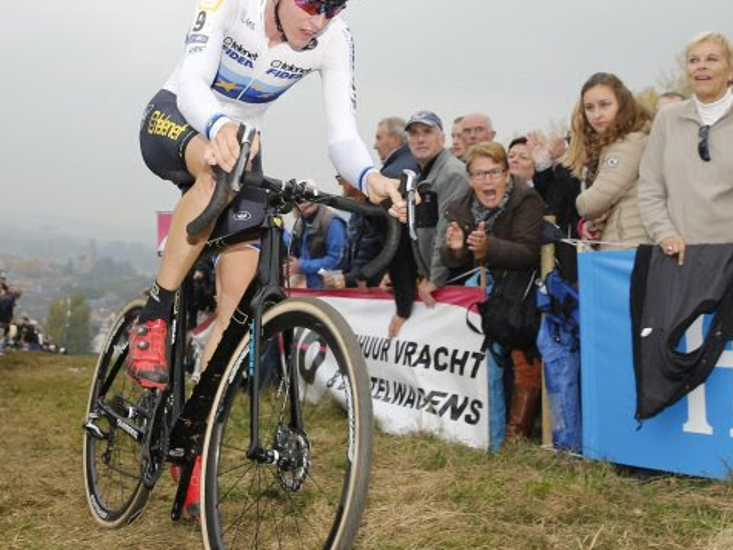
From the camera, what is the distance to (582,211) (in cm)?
637

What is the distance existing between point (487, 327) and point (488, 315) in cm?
9

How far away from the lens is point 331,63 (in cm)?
430

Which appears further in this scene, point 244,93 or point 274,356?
point 244,93

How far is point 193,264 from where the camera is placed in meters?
4.10

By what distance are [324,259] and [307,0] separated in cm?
600

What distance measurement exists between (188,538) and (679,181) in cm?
377

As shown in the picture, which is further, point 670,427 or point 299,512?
point 670,427

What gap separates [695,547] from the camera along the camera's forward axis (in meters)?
3.85

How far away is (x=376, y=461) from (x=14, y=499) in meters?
2.42

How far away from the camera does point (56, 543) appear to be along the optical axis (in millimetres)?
4108

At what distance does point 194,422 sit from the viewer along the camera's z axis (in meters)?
4.00

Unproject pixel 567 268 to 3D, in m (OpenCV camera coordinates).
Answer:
(1.45, -0.05, 6.30)

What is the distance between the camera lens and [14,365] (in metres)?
18.6

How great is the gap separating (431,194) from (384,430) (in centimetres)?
215

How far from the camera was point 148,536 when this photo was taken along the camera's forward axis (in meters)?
4.41

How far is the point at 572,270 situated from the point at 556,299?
24 cm

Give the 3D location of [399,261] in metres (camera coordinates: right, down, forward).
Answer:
(0.29, -0.12, 7.59)

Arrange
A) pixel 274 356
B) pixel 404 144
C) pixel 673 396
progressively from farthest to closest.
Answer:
pixel 404 144
pixel 673 396
pixel 274 356

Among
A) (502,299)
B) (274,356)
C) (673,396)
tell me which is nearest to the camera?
(274,356)

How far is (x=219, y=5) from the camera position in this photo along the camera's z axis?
3899 millimetres

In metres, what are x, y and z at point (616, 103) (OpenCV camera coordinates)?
(1.81, -1.24, 6.30)

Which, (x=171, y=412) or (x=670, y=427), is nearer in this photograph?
(x=171, y=412)
